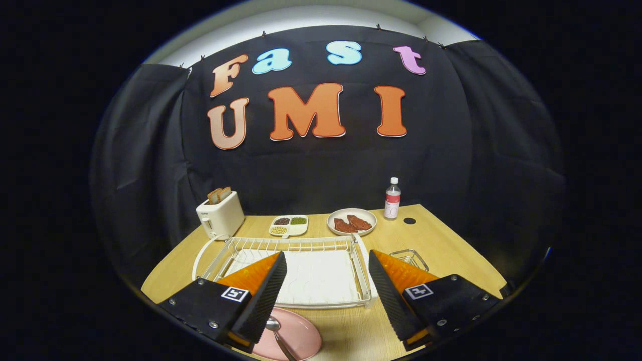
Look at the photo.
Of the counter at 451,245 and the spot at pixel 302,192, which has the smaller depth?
The counter at 451,245
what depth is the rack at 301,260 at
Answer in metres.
0.423 m
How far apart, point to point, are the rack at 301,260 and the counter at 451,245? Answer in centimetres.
48.2 cm
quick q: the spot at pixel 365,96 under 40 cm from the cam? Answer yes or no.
No
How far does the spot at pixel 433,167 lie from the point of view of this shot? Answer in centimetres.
73.2 cm
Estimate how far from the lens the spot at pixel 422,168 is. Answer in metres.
0.744 m
